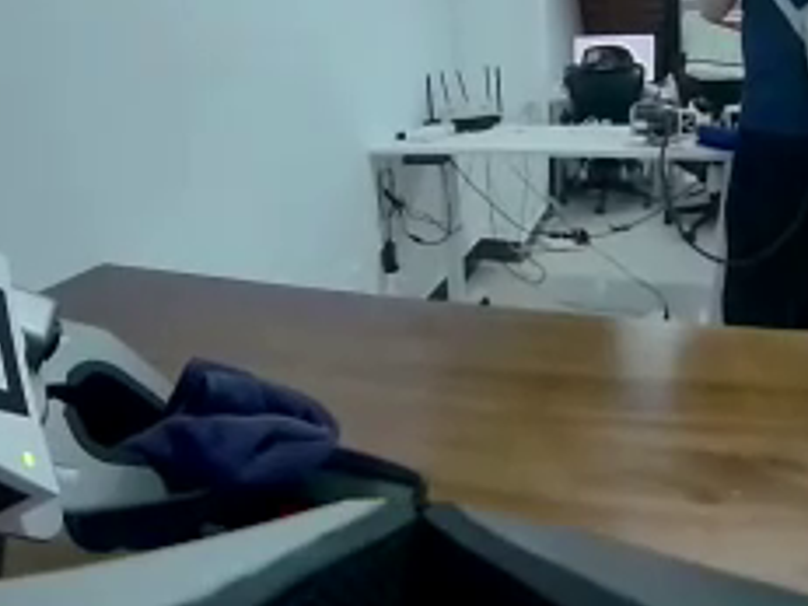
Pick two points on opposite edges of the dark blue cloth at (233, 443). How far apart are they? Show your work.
Real span: about 5.7 cm
Opposite edges: (200, 487), (277, 387)
Apparent span = sqrt((277 - 200)^2 + (487 - 387)^2) = 126 px
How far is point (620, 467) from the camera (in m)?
0.32
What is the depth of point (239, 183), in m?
1.13
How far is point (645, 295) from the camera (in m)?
2.21
